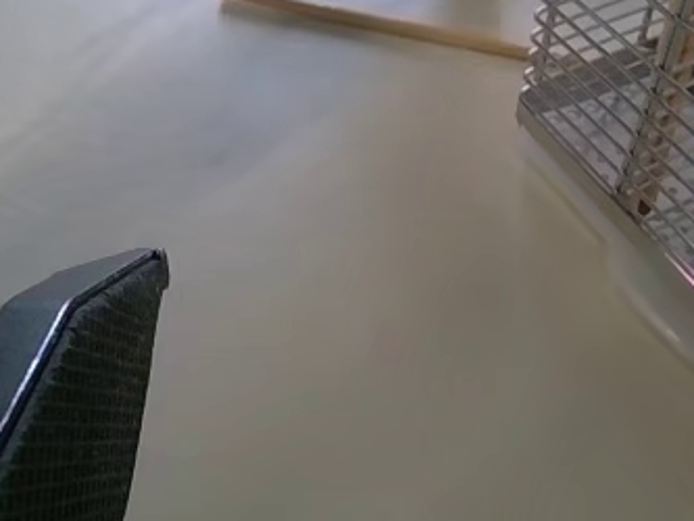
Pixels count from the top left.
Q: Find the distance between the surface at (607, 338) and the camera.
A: The surface at (607, 338) has a depth from the camera of 0.310 metres.
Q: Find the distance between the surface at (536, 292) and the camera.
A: The surface at (536, 292) has a depth from the camera of 0.323 metres.
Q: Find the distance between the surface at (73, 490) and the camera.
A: The surface at (73, 490) has a depth from the camera of 0.070 metres.
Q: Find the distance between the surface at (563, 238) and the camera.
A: The surface at (563, 238) has a depth from the camera of 0.339 metres.
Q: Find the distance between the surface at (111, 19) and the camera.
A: The surface at (111, 19) has a depth from the camera of 0.429 metres.
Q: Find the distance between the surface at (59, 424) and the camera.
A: The surface at (59, 424) has a depth from the camera of 0.068 metres.
